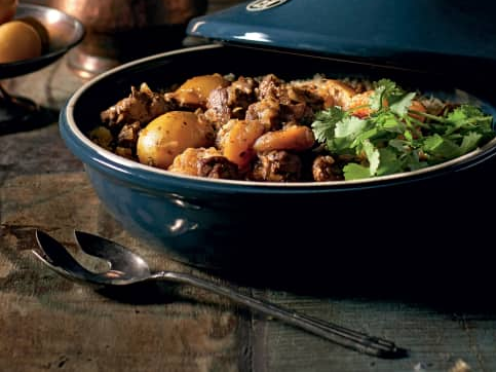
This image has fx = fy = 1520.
**Estimate the real-world distance between the tagine base dish at (310, 210) and the fresh cilantro sprig at (398, 133).
1: 45.9cm 2: 10.4cm 3: 96.4cm 4: 21.8cm**
2

**Can you tell me whether the serving spoon at (143, 273) or the fresh cilantro sprig at (398, 133) is the bigger object?
1: the serving spoon 2: the fresh cilantro sprig**
1

**Taking depth into account, what's the distance between the serving spoon at (143, 273) and the small ceramic logo badge at (268, 2)?
1: 40.1cm 2: 10.1cm 3: 15.9cm 4: 25.3cm**
4

**Estimate the camera's range to the small ceramic logo badge at (268, 2).
1: 52.0cm 2: 249.6cm 3: 113.9cm 4: 546.8cm**
3

